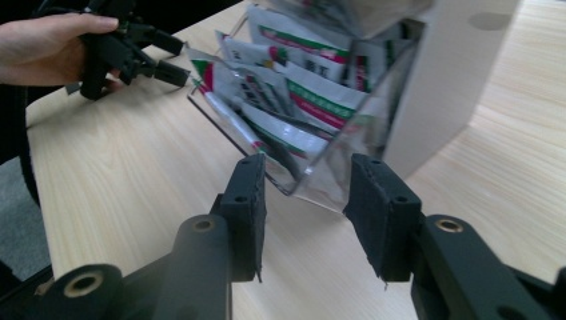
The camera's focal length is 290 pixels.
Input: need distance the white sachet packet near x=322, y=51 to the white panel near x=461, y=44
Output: 78 millimeters
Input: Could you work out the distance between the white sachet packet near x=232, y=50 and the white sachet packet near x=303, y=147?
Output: 92 millimeters
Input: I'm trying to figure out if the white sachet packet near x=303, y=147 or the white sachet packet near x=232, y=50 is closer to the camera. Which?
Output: The white sachet packet near x=303, y=147
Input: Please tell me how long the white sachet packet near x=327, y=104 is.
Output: 41 millimeters
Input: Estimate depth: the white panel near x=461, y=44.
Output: 159 millimeters
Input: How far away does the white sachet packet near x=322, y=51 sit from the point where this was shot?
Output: 153 millimeters
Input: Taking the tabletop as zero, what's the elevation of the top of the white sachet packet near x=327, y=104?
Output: 104 millimeters
